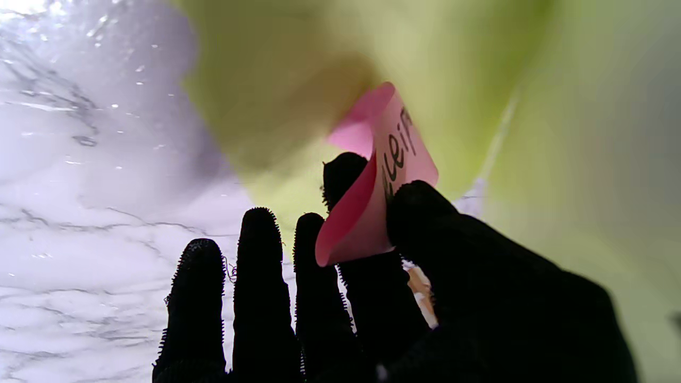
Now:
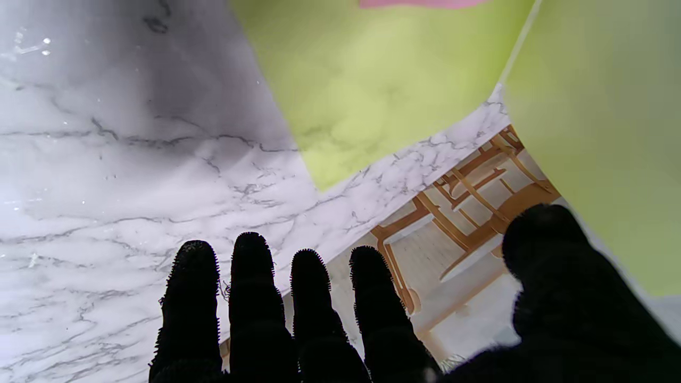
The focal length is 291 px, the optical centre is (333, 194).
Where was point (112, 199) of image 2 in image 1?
[42, 273]
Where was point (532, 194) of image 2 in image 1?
hidden
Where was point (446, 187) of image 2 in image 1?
hidden
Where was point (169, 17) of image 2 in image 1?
[98, 134]
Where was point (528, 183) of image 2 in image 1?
hidden
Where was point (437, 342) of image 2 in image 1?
out of view
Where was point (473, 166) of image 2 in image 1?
hidden
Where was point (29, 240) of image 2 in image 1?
out of view
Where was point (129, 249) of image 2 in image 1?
[61, 315]
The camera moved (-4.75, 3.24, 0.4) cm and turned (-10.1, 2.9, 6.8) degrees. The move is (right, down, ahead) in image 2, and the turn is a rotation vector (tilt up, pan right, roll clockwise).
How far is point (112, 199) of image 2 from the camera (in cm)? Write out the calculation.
In image 1: (42, 273)
Lens distortion: small
Corrected for the turn = (42, 273) rotated by (10.1, -2.9, -6.8) degrees = (33, 257)
Disparity in x = 33 - 112 = -79 px
Pixels from centre = 33 - 333 = -300 px
Depth = (focal length · move right - pixels from centre · move ahead) / disparity = (291 · (-4.75) - (-300) · 0.4) / (-79) = (-1382.25 - (-120)) / (-79) = -1262.25 / (-79) = 16.0 cm
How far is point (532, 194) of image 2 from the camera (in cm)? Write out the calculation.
In image 1: hidden, so can't triangulate
Depth ≈ 62.0 cm
